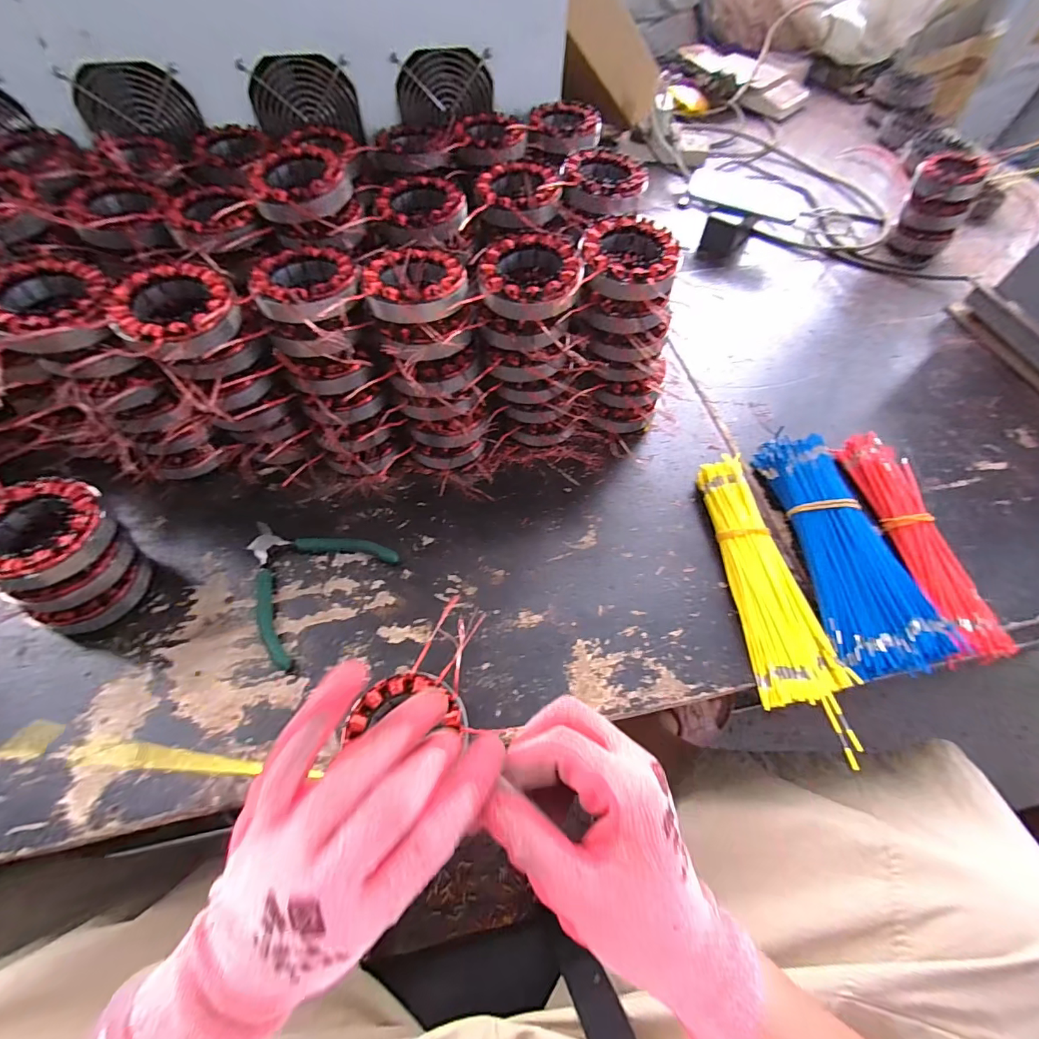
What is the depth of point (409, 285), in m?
0.384
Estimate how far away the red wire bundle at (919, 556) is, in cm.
46.5
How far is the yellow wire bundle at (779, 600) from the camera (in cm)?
42.9
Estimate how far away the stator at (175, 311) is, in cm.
36.8
